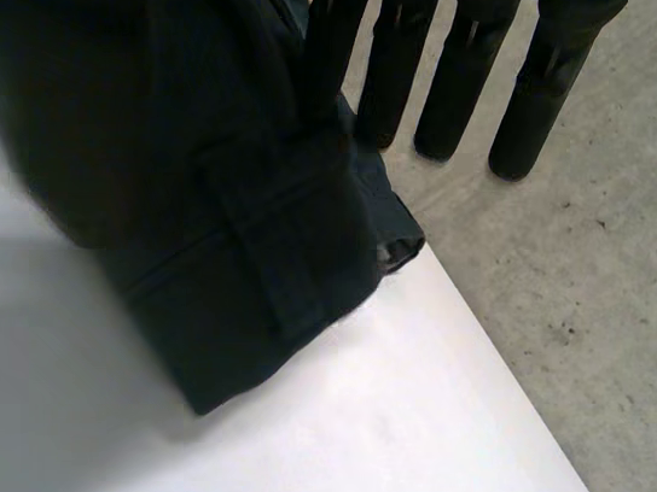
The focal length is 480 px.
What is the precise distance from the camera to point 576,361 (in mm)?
497

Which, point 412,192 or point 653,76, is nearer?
point 653,76

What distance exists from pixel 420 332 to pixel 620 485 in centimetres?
26.5

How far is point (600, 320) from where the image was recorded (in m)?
0.489

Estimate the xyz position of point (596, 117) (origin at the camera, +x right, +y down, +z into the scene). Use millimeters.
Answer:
(291, -140, 505)

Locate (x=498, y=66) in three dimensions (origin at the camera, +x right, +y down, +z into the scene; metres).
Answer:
(0.204, -0.216, 0.559)

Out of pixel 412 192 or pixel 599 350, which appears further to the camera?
pixel 412 192

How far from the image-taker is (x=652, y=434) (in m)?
0.460

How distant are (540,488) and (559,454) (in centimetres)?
7.5

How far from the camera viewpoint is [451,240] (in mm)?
572

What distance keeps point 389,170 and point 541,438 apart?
0.350 metres

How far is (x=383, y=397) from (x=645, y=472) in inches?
12.26

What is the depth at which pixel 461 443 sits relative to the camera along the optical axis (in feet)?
1.238

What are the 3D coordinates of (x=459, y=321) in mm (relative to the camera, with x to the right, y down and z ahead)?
(136, 78, 494)

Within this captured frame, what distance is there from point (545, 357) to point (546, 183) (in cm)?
19.0

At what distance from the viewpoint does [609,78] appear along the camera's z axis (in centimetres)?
50.1

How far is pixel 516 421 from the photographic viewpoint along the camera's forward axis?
18.01 inches

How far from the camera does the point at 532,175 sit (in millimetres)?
534

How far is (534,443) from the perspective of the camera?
0.457m

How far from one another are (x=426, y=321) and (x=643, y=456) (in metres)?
0.255
